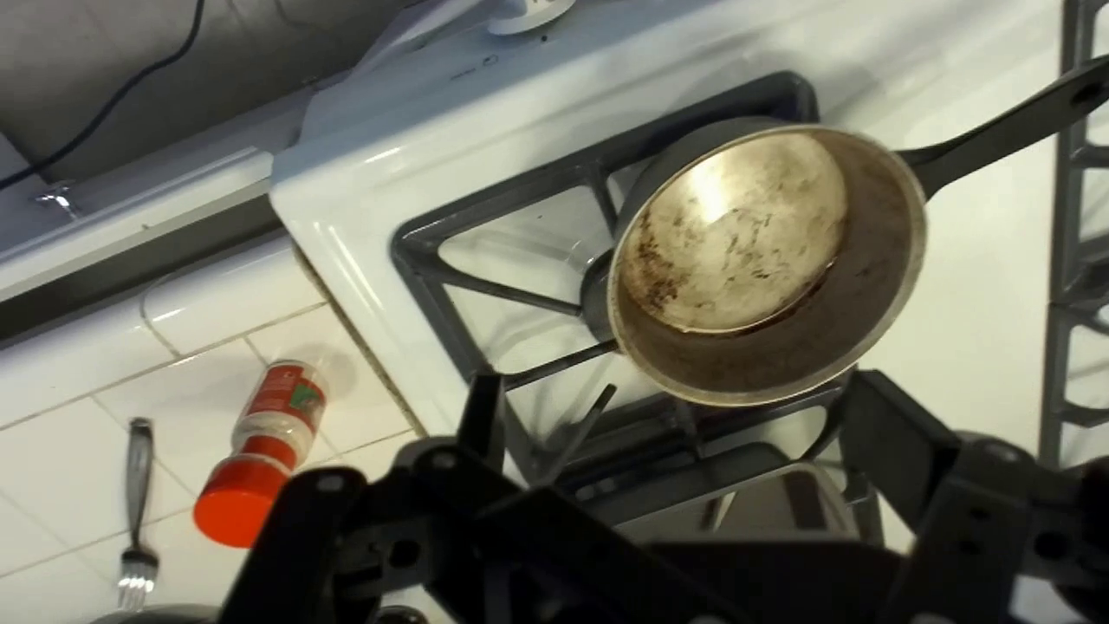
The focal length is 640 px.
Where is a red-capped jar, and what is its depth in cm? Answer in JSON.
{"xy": [266, 446], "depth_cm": 34.9}
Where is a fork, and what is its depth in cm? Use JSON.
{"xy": [136, 495], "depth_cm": 44.9}
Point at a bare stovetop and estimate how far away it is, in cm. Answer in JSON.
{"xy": [980, 285], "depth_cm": 45.1}
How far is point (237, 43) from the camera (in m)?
1.16
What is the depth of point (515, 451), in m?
0.47
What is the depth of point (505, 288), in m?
0.37
